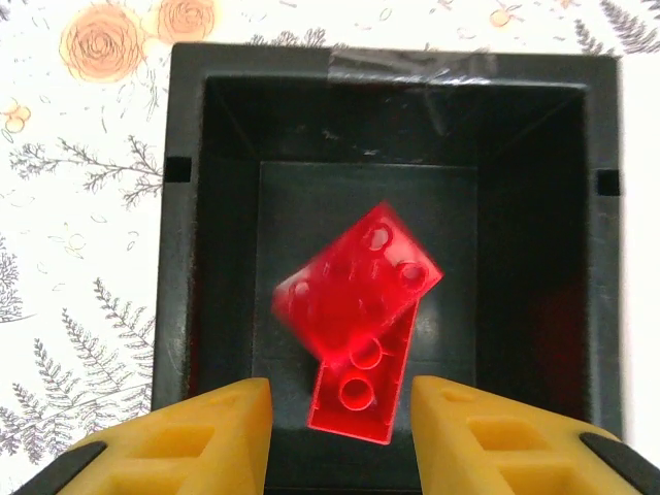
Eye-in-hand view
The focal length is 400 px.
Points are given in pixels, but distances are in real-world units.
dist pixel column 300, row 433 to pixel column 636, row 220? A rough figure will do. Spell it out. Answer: seven inches
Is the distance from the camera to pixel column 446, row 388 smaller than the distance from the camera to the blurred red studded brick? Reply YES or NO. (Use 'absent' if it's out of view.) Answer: YES
